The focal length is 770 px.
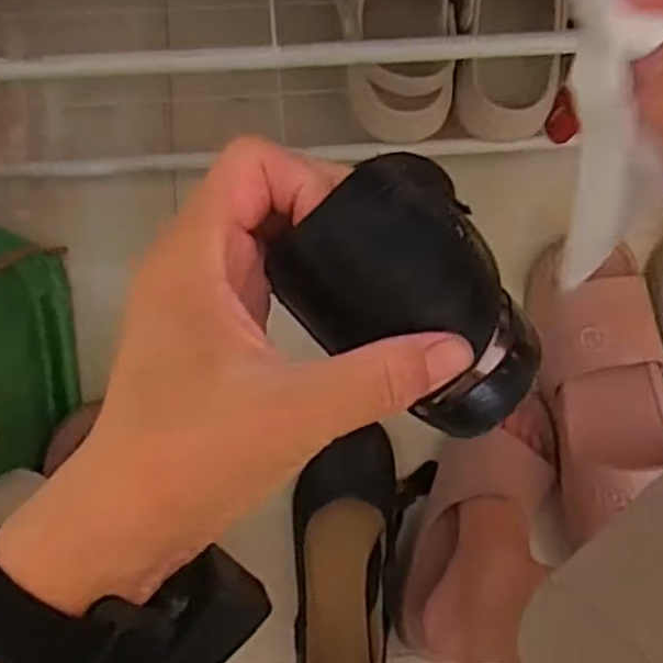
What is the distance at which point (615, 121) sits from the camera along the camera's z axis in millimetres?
236

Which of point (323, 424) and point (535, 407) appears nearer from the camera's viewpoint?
point (323, 424)

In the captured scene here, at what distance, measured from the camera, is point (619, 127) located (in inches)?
9.32

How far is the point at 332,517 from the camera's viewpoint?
70.5cm

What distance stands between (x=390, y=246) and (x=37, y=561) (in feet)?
0.452

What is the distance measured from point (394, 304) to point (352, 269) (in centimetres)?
1.8

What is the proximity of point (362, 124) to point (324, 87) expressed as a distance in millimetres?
65

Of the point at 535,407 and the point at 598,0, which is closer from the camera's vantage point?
the point at 598,0

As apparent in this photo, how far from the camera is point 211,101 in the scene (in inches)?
30.20

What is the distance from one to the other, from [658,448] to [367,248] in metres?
0.527

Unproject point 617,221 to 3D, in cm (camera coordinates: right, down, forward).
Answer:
(9.5, -3.7, 25.2)

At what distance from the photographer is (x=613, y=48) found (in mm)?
223

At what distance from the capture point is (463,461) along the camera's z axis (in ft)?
2.298

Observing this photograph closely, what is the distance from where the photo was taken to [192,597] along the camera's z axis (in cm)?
27.2

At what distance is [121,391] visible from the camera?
0.229 m

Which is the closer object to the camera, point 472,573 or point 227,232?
point 227,232

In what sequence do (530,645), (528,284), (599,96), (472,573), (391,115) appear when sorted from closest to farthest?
(599,96) → (530,645) → (472,573) → (391,115) → (528,284)

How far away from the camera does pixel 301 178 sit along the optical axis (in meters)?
0.236

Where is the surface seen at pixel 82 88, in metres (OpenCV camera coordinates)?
(-0.269, -0.263, 0.818)

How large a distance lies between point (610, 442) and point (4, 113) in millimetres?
663

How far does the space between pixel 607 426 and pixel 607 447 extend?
19 millimetres

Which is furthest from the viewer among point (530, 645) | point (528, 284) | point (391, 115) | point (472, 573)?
point (528, 284)

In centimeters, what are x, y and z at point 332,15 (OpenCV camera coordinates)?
(0.1, -30.8, 73.0)
